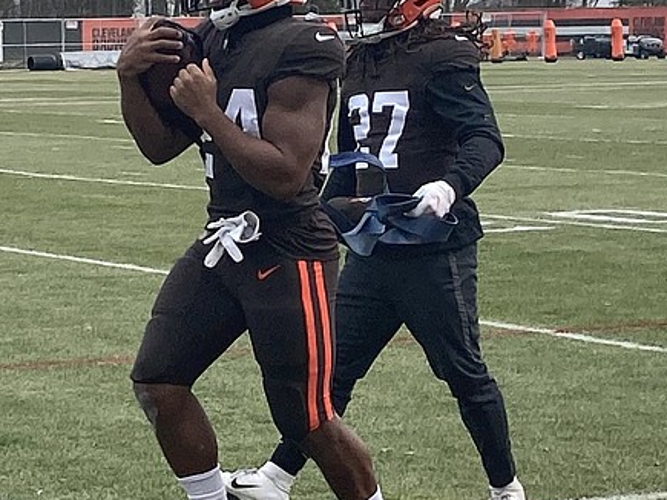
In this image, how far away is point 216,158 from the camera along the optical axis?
206 inches

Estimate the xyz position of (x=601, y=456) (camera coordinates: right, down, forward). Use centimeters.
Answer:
(96, 74, 732)

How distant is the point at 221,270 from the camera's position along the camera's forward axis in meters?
5.21

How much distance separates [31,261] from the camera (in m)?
13.3

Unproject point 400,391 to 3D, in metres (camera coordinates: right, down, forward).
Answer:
(0.29, 0.61, 8.72)

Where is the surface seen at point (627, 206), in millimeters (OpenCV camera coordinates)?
(2410, -358, 16707)

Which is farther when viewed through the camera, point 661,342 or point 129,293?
point 129,293

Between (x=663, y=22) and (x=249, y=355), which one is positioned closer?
(x=249, y=355)

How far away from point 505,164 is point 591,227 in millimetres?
5968

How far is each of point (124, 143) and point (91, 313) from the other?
14377 mm

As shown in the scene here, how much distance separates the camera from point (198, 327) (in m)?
5.22

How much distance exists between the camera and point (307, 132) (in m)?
5.03

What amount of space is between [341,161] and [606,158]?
1594cm

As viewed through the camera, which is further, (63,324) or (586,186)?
(586,186)

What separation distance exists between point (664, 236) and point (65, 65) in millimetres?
49492

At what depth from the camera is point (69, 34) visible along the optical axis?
218ft

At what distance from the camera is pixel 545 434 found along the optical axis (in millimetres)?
7738

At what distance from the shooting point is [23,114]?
33192 mm

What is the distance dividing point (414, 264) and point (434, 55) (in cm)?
66

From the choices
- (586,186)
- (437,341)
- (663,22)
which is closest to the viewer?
(437,341)

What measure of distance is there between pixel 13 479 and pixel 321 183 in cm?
209

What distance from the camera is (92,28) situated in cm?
6610

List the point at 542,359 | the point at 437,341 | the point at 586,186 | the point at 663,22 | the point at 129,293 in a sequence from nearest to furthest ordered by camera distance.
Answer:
1. the point at 437,341
2. the point at 542,359
3. the point at 129,293
4. the point at 586,186
5. the point at 663,22
